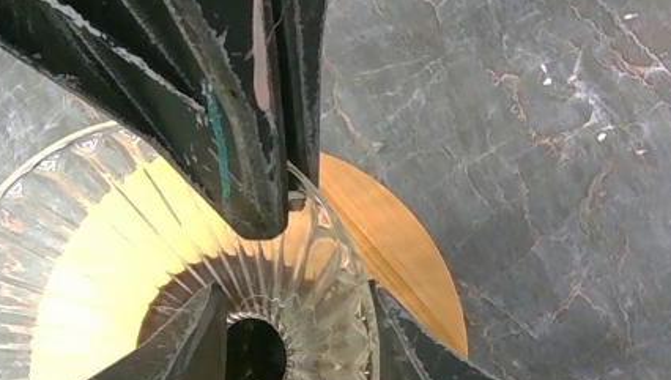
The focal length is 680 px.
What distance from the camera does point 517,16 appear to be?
0.296 meters

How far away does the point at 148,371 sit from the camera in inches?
3.69

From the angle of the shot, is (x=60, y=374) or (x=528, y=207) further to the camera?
(x=528, y=207)

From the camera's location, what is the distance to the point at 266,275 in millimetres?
182

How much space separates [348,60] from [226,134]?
196mm

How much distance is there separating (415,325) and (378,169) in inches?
6.75

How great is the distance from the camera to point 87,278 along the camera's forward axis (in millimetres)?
185

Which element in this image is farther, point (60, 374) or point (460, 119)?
point (460, 119)

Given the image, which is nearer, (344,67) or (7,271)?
(7,271)

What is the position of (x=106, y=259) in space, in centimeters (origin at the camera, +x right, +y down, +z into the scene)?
(-6.4, 1.9, 18.7)

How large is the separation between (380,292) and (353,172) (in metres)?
0.057

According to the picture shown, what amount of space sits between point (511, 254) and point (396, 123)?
0.071 metres

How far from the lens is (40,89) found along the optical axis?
31.4 cm

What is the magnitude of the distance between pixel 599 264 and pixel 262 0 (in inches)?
8.45

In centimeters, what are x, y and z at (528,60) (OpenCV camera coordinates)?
(8.0, -5.3, 29.1)

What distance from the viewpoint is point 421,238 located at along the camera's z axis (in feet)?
0.596

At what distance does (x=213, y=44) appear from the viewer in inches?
3.48

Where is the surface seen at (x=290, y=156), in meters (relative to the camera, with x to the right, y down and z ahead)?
(-0.008, -0.006, 0.124)

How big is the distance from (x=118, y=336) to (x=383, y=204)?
0.082 metres

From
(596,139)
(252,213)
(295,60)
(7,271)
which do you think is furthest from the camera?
(596,139)

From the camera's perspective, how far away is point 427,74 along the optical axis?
294mm

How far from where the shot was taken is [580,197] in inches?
10.81

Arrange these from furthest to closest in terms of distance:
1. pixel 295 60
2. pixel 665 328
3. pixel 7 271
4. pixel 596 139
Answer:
pixel 596 139, pixel 665 328, pixel 7 271, pixel 295 60
